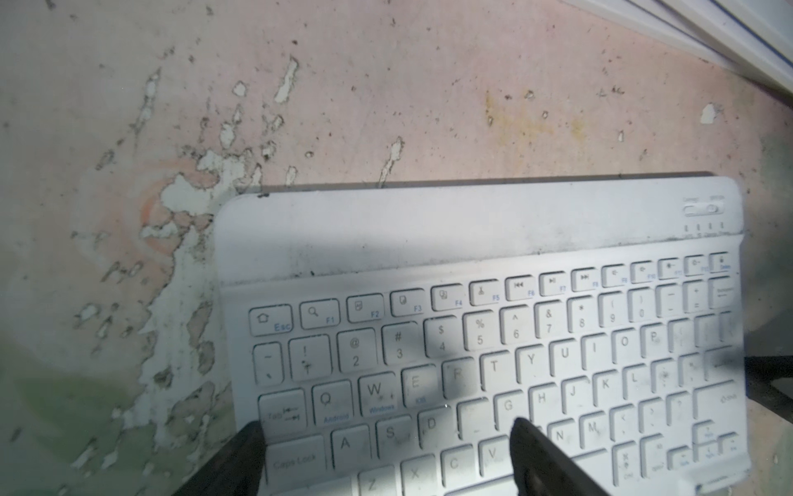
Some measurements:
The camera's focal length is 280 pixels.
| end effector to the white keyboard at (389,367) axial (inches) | 0.4 |
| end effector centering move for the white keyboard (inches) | left by 0.0, up by 0.4 |
